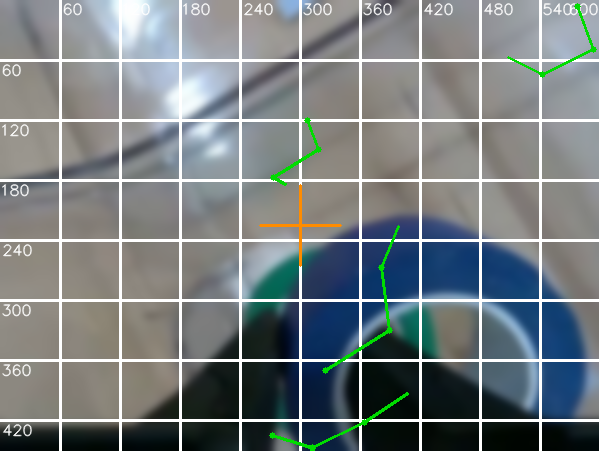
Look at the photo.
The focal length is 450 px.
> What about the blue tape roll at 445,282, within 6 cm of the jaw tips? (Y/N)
Y
